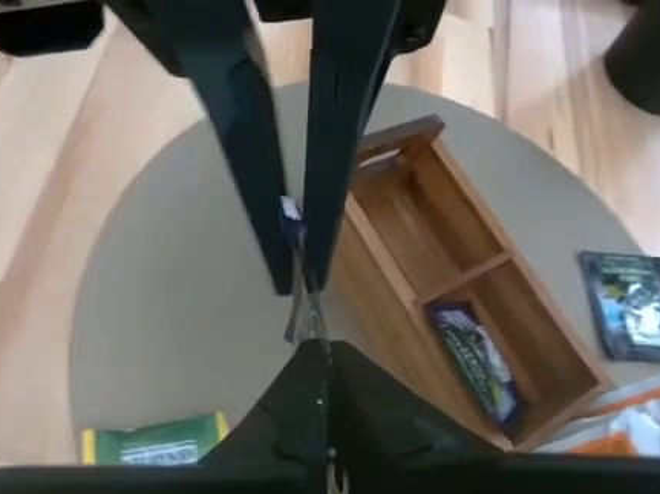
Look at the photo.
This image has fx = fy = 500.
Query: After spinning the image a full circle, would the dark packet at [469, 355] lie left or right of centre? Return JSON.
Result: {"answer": "right"}
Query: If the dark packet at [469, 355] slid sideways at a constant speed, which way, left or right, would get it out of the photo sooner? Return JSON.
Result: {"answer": "right"}
